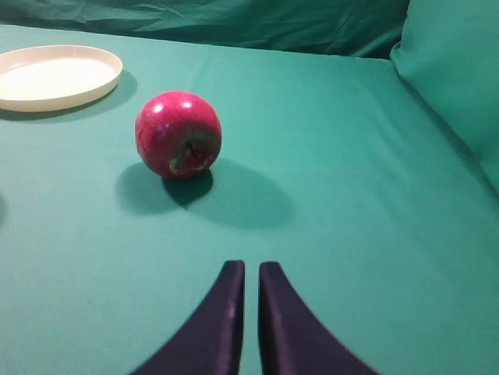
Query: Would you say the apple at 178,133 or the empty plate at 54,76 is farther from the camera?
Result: the empty plate
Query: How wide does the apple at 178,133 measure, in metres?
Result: about 0.076 m
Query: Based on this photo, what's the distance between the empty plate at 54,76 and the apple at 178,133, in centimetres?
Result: about 31.3 cm
